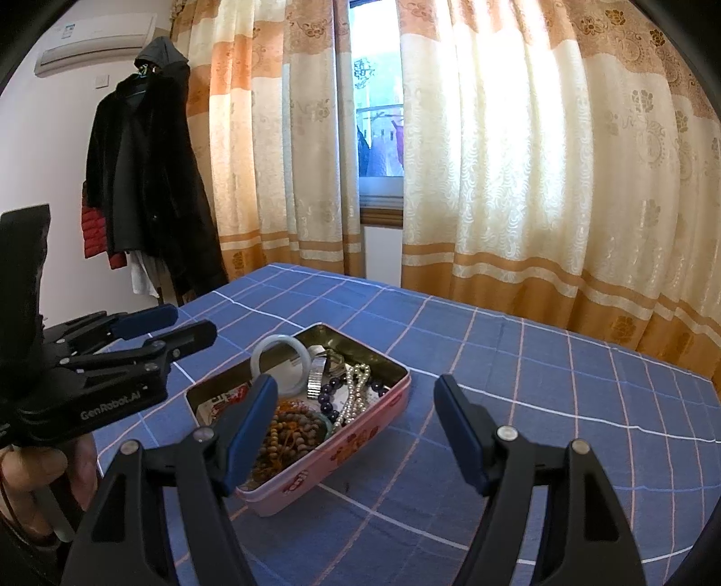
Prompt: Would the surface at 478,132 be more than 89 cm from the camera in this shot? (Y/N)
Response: N

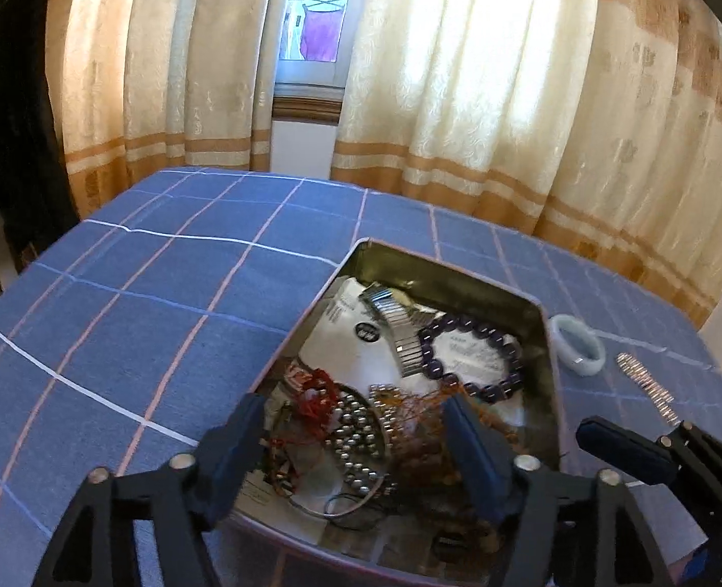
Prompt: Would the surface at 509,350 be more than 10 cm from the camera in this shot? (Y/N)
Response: Y

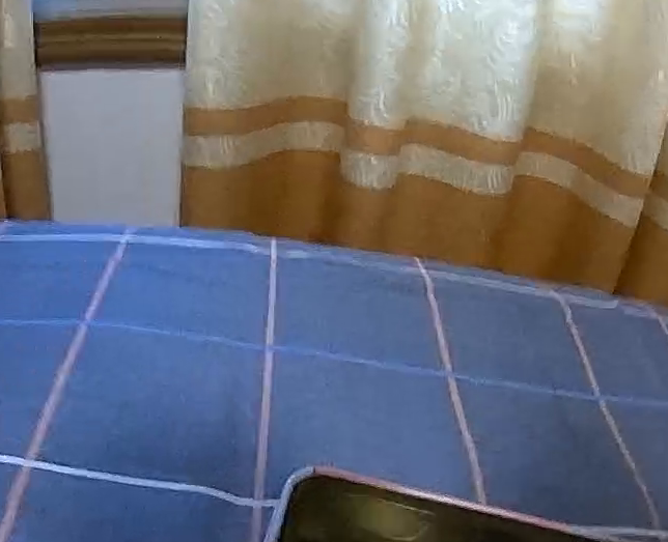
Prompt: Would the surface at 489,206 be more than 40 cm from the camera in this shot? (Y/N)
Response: Y

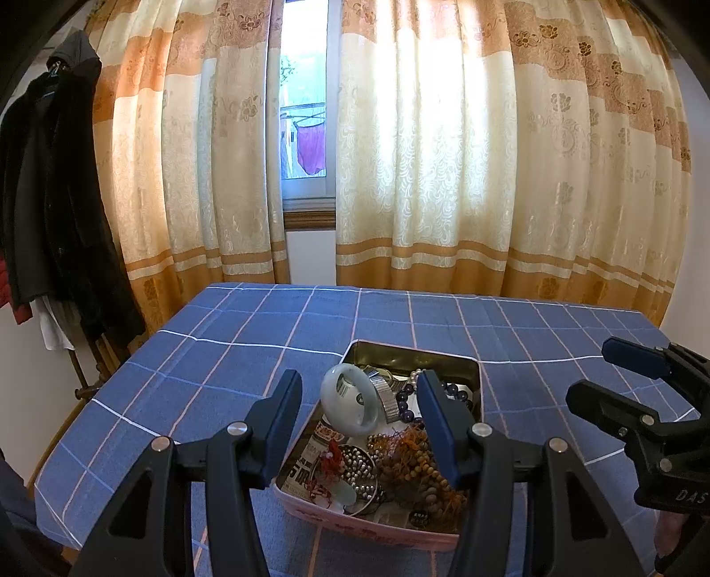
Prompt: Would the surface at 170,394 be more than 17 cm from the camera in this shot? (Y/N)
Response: Y

